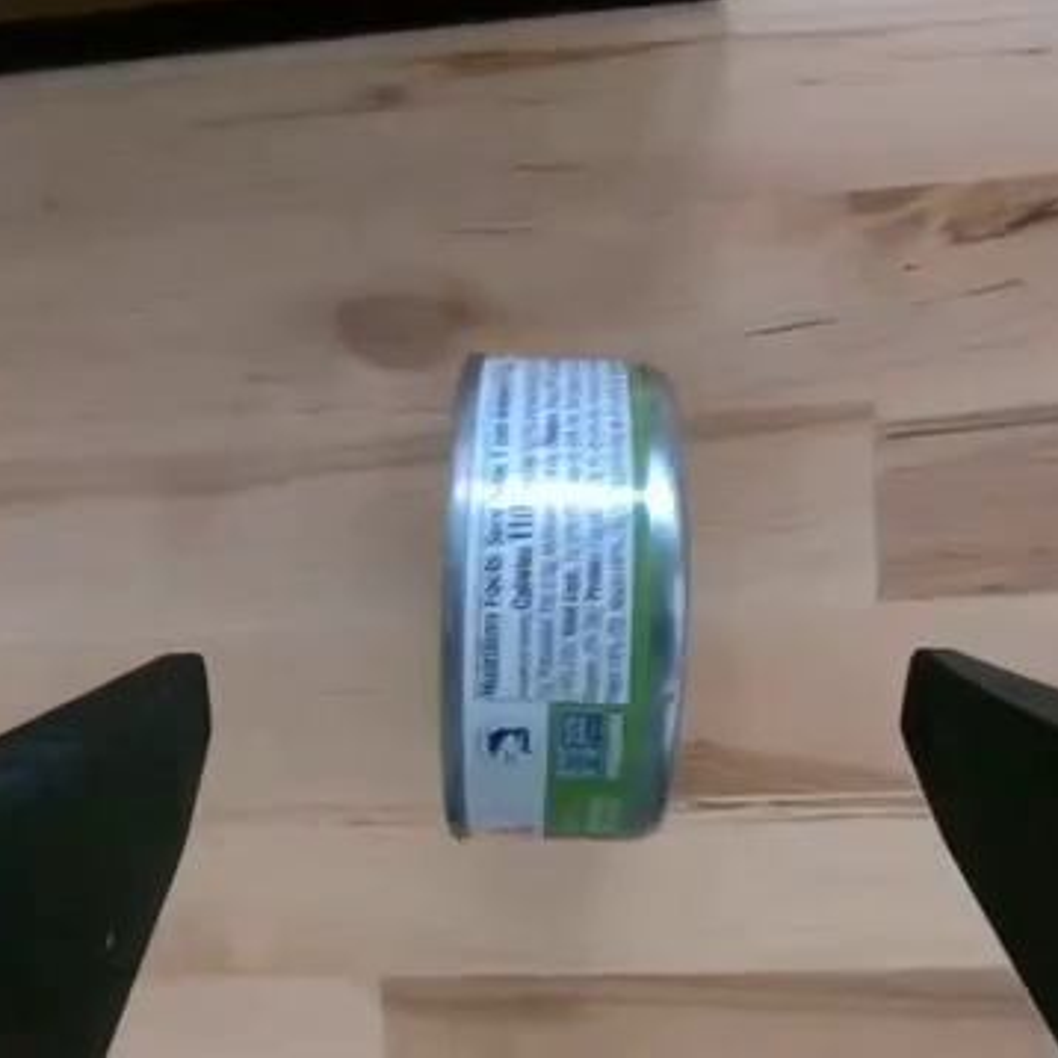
Q: the green-labelled tuna tin seen at (562,589) how wide
A: About 3.4 cm
Q: Determine the length of the green-labelled tuna tin seen at (562,589).
A: About 7.3 cm
Q: Depth to the green-labelled tuna tin seen at (562,589), please.
A: About 13.4 cm
